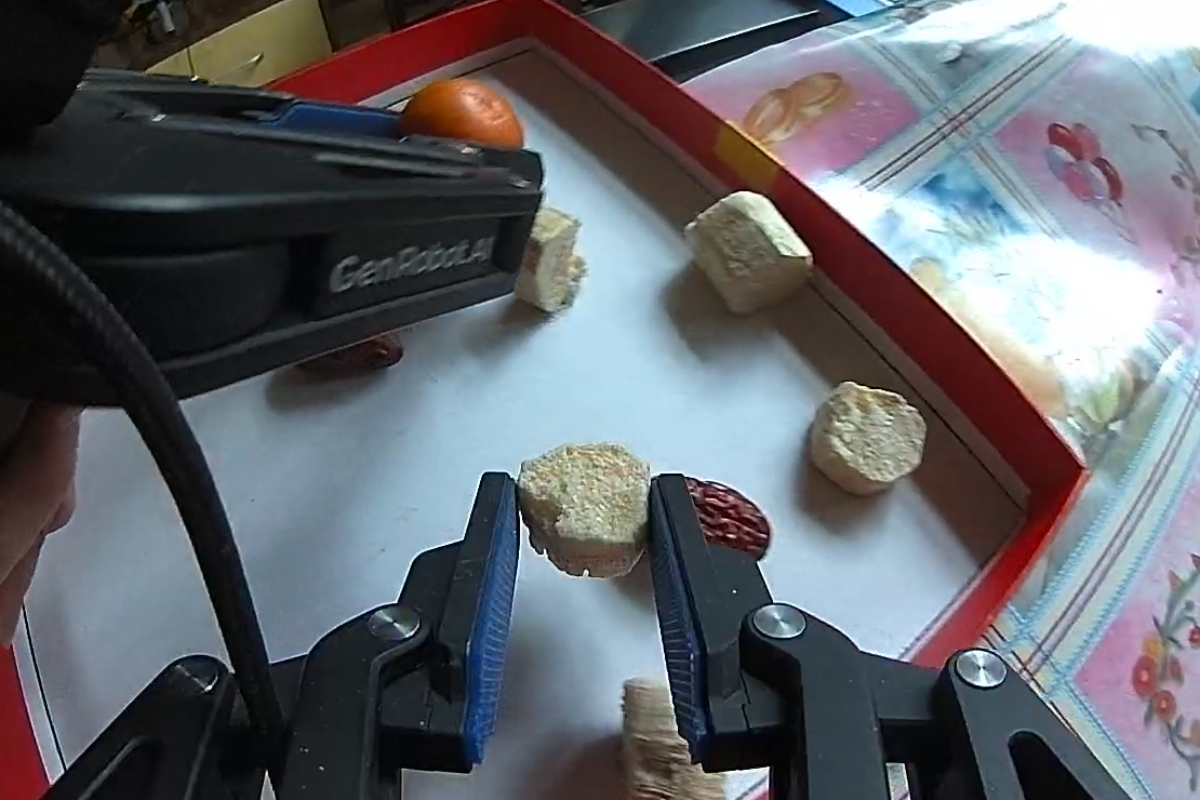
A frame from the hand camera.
With only the camera's flash as light, would the pale cut chunk at <748, 250> receive more flash light than the beige dried fruit chunk at <664, 777>?
Options: yes | no
Answer: no
Rotate the picture so its right edge becomes the top. Is the pale cut chunk at <748, 250> now above or below the orange at <460, 108>?
Options: below | above
Answer: above
A person faces the camera. To push the orange at <460, 108> toward the beige dried fruit chunk at <664, 777>, which way should they slide it, their right or left?
Options: left | right
Answer: left
Using top-left origin pixel coordinates, which of the pale cut chunk at <748, 250> or the beige dried fruit chunk at <664, 777> has the maximum vertical coordinate?
Options: the beige dried fruit chunk | the pale cut chunk
Answer: the beige dried fruit chunk
If the lens is focused on the beige dried fruit chunk at <664, 777>, should I tell the photographer to turn the focus nearer or farther to sharpen the orange at <460, 108>?
Options: nearer | farther
Answer: farther
